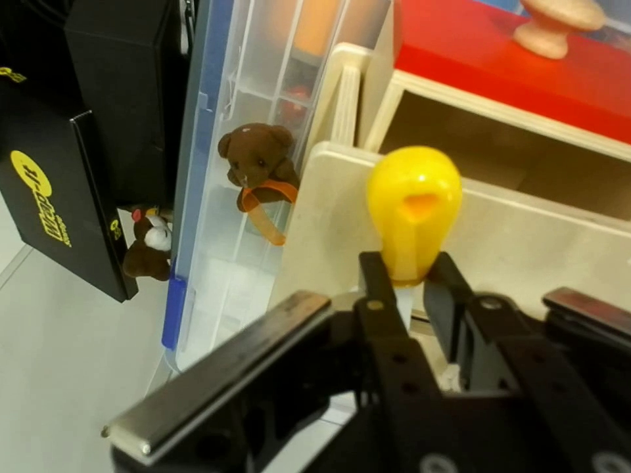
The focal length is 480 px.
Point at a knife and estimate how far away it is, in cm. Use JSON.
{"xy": [413, 184], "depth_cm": 14.0}
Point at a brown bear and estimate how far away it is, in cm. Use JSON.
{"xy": [258, 157], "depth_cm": 27.0}
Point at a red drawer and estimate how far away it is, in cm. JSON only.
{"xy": [535, 79], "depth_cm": 16.0}
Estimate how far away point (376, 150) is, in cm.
17.7
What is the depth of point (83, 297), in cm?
112.6
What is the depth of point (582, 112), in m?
0.157
